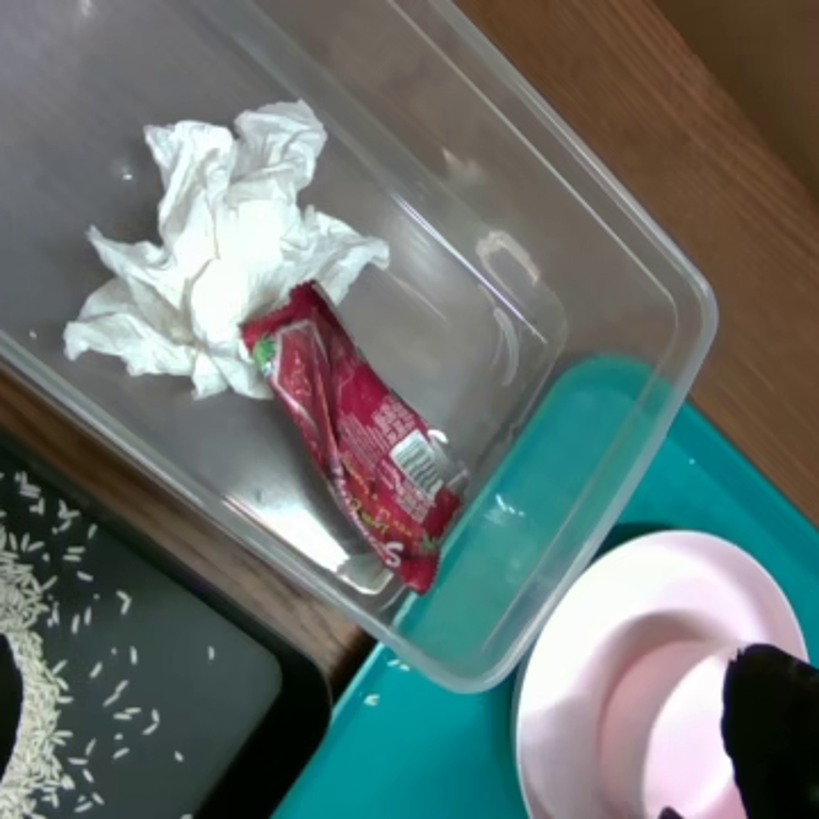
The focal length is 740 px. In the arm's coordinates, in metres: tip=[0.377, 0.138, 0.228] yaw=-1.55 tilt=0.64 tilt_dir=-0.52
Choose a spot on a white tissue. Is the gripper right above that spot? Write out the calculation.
White tissue: pixel (244, 246)
Where the gripper would land: (172, 532)
Error right in the picture: about 0.016 m
Error up in the picture: about 0.110 m
Picture right, in the arm's axes = (cos(yaw), sin(yaw)) = (cos(-1.55), sin(-1.55)) = (0.021, -1.000)
Picture up, in the arm's axes = (-sin(yaw), cos(yaw)) = (1.000, 0.021)
Move = error right * picture right + error up * picture up = 0.016 * (0.021, -1.000) + 0.110 * (1.000, 0.021) = (0.110, -0.014) m
Goal = tip + move = (0.377, 0.138) + (0.110, -0.014) = (0.487, 0.124) m
Length of the move = sqrt(0.110^2 + (-0.014)^2) = 0.111 m
Lined up (within 0.02 m)? 0.111 >= 0.02, so no
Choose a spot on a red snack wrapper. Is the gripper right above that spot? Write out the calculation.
Red snack wrapper: pixel (365, 435)
Where the gripper would land: (172, 532)
Error right in the picture: about 0.074 m
Error up in the picture: about 0.042 m
Picture right, in the arm's axes = (cos(yaw), sin(yaw)) = (cos(-1.55), sin(-1.55)) = (0.021, -1.000)
Picture up, in the arm's axes = (-sin(yaw), cos(yaw)) = (1.000, 0.021)
Move = error right * picture right + error up * picture up = 0.074 * (0.021, -1.000) + 0.042 * (1.000, 0.021) = (0.044, -0.073) m
Goal = tip + move = (0.377, 0.138) + (0.044, -0.073) = (0.421, 0.065) m
Length of the move = sqrt(0.044^2 + (-0.073)^2) = 0.085 m
Lined up (within 0.02 m)? 0.085 >= 0.02, so no
